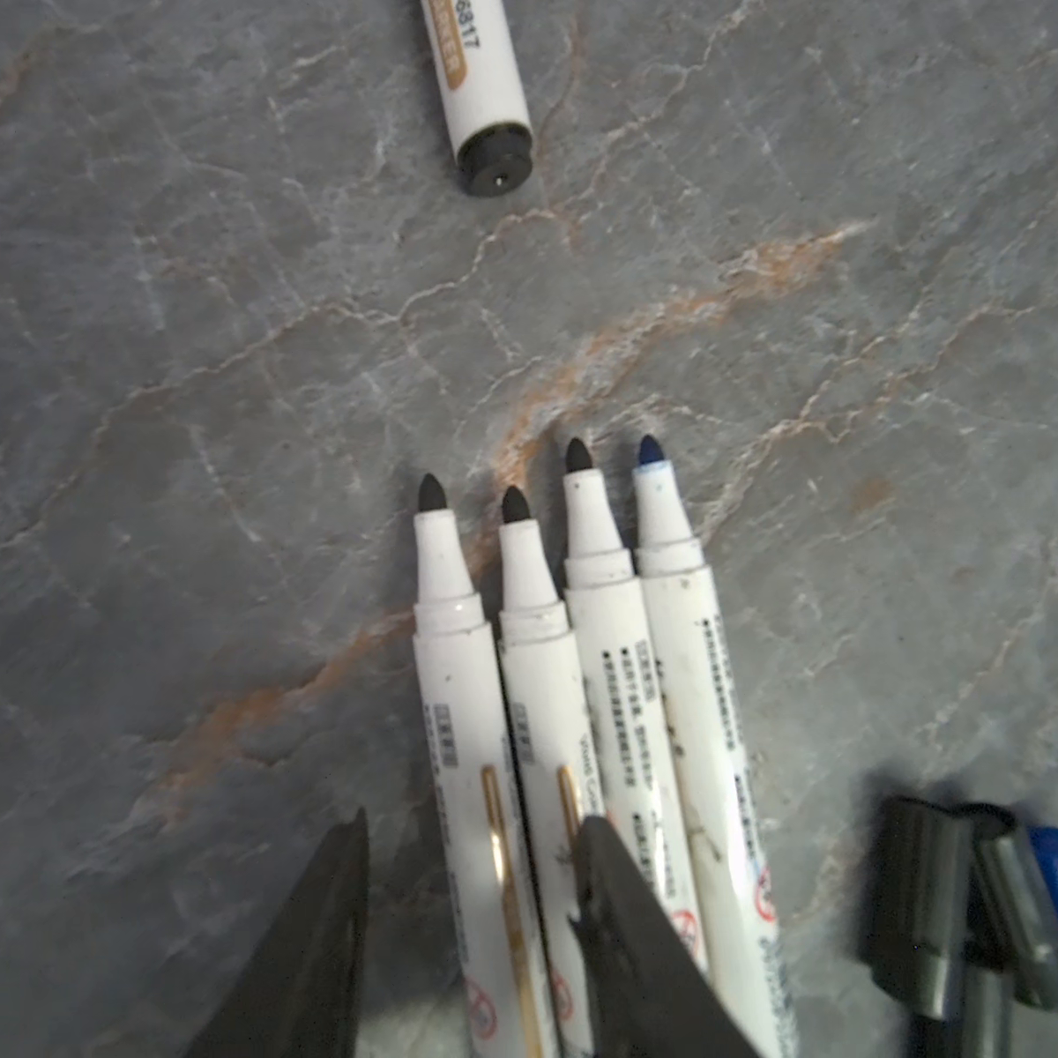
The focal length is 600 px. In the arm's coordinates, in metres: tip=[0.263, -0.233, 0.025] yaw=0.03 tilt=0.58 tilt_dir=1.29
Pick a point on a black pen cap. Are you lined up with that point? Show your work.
Black pen cap: at (1025, 942)
Spot straight below the gripper: (447, 850)
Error right in the picture ≈ 0.115 m
Error up in the picture ≈ -0.026 m
Picture right, in the arm's axes = (cos(yaw), sin(yaw)) = (cos(0.03), sin(0.03)) = (1.000, 0.030)
Picture up, in the arm's axes = (-sin(yaw), cos(yaw)) = (-0.030, 1.000)
Move = error right × picture right + error up × picture up = 0.115 × (1.000, 0.030) + (-0.026) × (-0.030, 1.000) = (0.116, -0.023) m
Target = tip + move = (0.263, -0.233) + (0.116, -0.023) = (0.379, -0.256) m
Distance to move = √(0.116² + (-0.023)²) = 0.118 m
Lined up (within 0.02 m)? 0.118 ≥ 0.02, so no
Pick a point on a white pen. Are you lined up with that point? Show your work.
White pen: at (732, 872)
Spot straight below the gripper: (447, 850)
Error right in the picture ≈ 0.050 m
Error up in the picture ≈ -0.006 m
Picture right, in the arm's axes = (cos(yaw), sin(yaw)) = (cos(0.03), sin(0.03)) = (1.000, 0.030)
Picture up, in the arm's axes = (-sin(yaw), cos(yaw)) = (-0.030, 1.000)
Move = error right × picture right + error up × picture up = 0.050 × (1.000, 0.030) + (-0.006) × (-0.030, 1.000) = (0.050, -0.005) m
Target = tip + move = (0.263, -0.233) + (0.050, -0.005) = (0.313, -0.238) m
Distance to move = √(0.050² + (-0.005)²) = 0.050 m
Lined up (within 0.02 m)? 0.050 ≥ 0.02, so no
